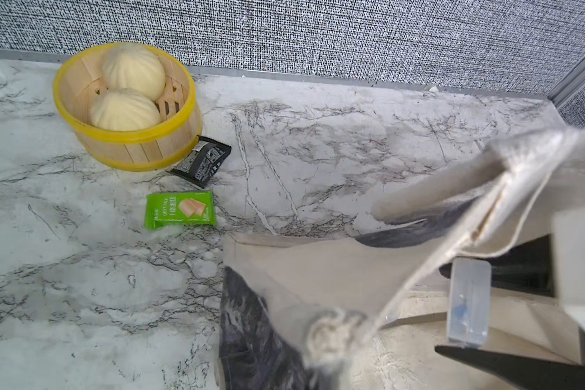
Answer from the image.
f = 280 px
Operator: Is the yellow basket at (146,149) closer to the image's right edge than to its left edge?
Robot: no
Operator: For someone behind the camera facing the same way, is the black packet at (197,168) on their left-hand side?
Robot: yes
